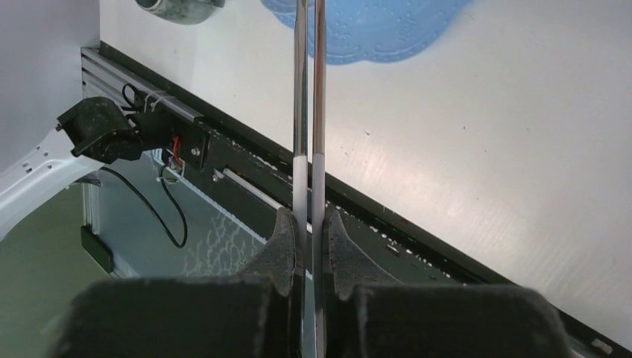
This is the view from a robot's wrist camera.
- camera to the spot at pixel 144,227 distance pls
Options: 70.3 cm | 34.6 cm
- 70.3 cm
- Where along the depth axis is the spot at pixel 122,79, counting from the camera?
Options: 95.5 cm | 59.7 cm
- 59.7 cm
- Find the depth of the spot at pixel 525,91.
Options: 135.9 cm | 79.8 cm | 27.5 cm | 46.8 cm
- 27.5 cm
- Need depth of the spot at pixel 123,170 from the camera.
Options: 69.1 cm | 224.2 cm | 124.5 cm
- 69.1 cm
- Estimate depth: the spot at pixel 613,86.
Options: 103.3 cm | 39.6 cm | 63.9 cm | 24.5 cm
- 24.5 cm
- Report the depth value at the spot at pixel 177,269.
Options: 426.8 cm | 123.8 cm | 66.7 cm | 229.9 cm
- 66.7 cm
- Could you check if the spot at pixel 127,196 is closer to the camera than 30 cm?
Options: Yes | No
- No
